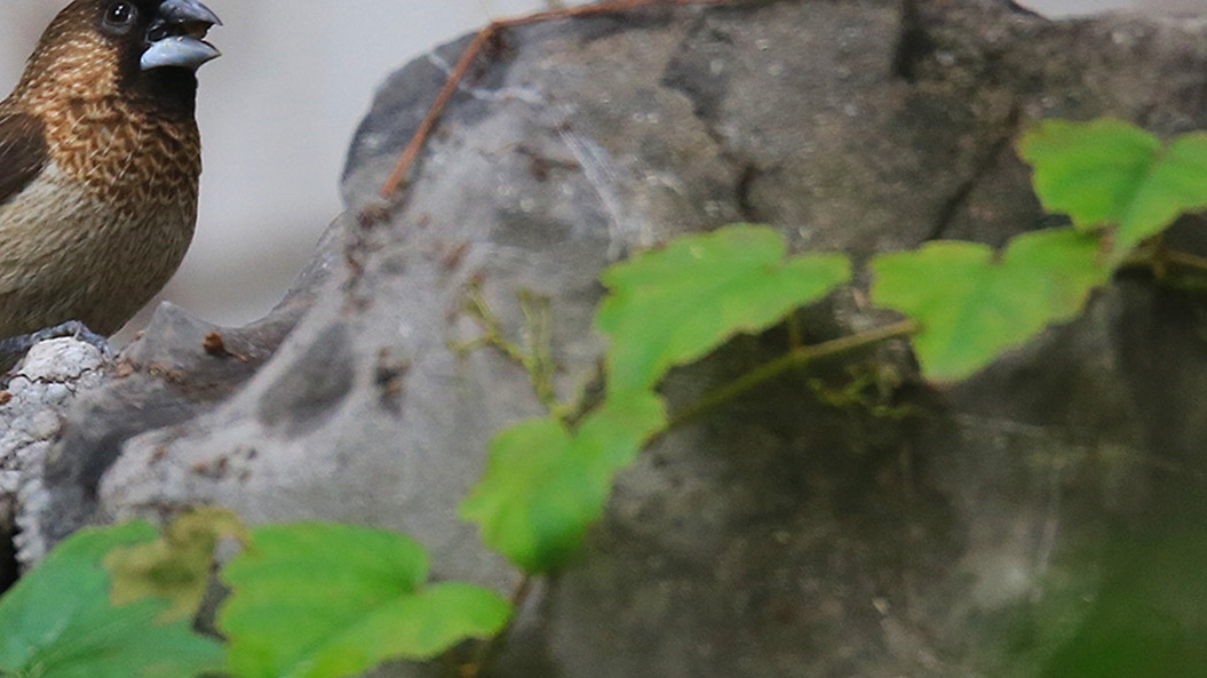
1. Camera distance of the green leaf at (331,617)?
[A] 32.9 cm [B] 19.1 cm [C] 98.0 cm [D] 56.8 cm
[A]
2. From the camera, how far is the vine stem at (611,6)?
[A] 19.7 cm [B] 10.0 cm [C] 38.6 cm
[C]
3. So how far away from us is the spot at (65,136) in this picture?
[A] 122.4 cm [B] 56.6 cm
[B]
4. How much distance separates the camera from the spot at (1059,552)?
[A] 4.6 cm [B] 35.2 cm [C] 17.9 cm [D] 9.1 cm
[B]
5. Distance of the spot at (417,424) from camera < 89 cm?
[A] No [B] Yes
[B]
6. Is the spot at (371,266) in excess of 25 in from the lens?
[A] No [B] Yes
[A]
